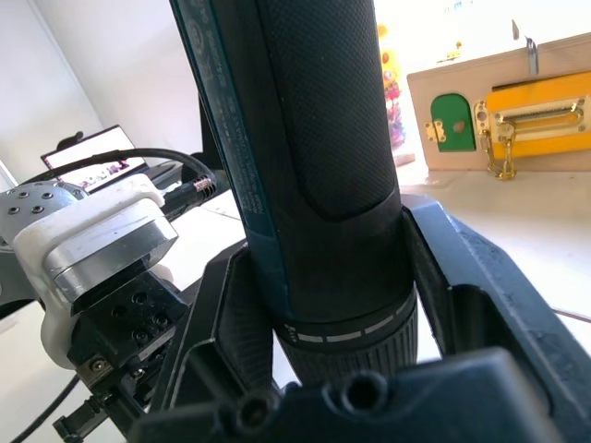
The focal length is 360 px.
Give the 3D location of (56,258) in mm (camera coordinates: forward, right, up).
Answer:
(117, -78, -13)

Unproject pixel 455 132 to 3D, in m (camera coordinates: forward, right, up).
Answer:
(0.419, 0.186, 0.100)

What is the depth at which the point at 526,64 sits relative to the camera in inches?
13.14

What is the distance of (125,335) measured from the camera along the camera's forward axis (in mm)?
150

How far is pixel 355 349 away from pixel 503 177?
0.387 m

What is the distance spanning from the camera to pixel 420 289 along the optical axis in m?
0.076

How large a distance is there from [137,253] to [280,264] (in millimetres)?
81

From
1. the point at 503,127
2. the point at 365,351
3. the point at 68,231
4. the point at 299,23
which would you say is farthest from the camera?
the point at 503,127

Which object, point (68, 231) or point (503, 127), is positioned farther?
point (503, 127)

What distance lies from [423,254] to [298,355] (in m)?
0.038

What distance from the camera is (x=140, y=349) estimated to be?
15.3cm

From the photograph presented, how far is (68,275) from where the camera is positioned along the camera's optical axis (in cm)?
12.2

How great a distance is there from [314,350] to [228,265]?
0.088ft

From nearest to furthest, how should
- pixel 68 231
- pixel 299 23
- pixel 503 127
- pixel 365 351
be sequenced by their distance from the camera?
pixel 299 23 → pixel 365 351 → pixel 68 231 → pixel 503 127

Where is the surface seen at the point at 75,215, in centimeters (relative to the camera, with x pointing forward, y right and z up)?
(12.2, -7.5, 0.1)

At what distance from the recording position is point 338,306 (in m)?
0.075

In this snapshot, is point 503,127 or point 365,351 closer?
point 365,351

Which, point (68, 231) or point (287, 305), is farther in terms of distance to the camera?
point (68, 231)

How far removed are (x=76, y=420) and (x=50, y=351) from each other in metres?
0.041

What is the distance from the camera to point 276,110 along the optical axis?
0.061m

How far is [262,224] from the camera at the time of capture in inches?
2.83

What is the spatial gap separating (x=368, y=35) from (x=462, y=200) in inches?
14.44

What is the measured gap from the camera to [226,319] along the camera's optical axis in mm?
67
